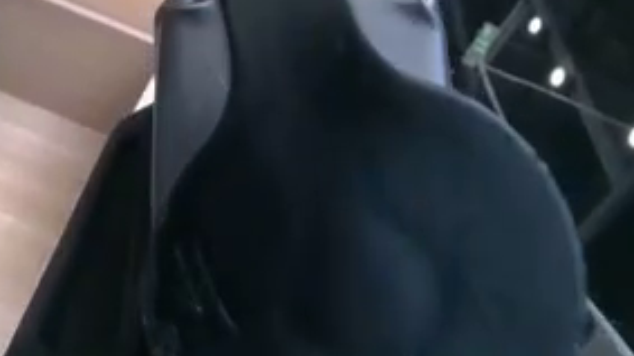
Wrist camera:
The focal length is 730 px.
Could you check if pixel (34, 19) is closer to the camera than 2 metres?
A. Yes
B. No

A.

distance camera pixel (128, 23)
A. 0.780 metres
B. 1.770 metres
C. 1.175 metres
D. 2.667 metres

A.

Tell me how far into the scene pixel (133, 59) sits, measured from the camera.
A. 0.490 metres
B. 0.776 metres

B.

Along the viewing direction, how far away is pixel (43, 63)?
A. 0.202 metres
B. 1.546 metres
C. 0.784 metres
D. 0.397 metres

C.

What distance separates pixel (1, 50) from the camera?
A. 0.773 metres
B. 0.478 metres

A.

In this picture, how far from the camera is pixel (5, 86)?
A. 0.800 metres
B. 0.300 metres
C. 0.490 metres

A.

